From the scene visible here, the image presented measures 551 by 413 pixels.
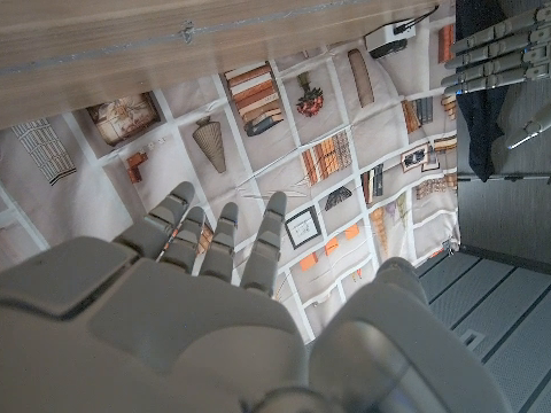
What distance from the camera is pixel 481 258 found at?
2.23 meters

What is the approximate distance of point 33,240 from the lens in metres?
0.49

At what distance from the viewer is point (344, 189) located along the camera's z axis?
2.906 ft

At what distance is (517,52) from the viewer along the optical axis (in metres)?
0.40

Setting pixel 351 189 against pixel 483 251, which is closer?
pixel 351 189

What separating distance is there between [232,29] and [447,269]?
2.41 m

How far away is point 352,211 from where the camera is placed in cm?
91.6

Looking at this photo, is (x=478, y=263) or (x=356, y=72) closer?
(x=356, y=72)

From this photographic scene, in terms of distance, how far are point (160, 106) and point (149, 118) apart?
0.04 m

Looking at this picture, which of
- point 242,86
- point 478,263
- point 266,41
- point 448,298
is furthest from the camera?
point 478,263

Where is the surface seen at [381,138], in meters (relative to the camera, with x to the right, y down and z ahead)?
(0.354, -0.214, 0.925)

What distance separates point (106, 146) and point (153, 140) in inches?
3.98

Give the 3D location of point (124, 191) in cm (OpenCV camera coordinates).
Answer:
(-35.8, -3.4, 56.6)

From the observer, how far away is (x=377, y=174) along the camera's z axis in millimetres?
940

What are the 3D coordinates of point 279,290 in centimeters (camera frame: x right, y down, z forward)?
(0.9, 25.3, 82.3)

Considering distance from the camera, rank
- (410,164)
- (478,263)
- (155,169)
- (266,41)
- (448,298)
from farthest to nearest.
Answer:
(478,263) → (448,298) → (410,164) → (155,169) → (266,41)

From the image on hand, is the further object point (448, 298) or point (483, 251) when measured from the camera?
point (483, 251)

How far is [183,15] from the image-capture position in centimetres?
30.0

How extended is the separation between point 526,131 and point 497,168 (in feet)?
6.60

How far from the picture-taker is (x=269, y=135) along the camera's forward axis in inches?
28.72

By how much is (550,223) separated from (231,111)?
2333 millimetres

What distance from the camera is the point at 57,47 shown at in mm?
256

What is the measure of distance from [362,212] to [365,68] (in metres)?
0.43
